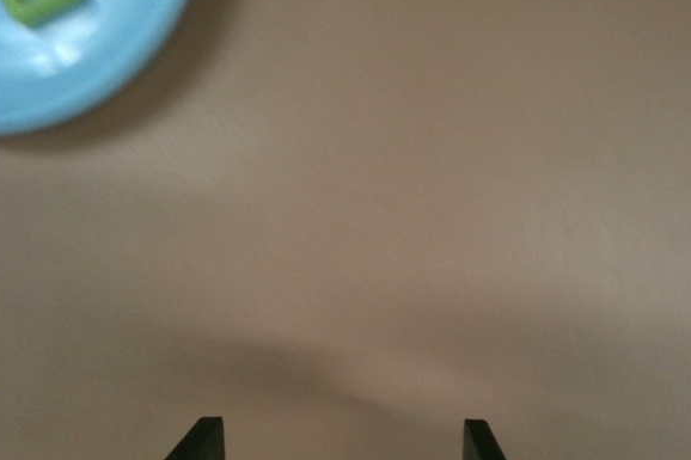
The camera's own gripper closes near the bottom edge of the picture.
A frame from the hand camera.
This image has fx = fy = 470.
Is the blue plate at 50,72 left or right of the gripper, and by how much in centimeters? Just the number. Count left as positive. 13.4
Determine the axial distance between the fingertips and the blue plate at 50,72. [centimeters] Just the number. 5.5
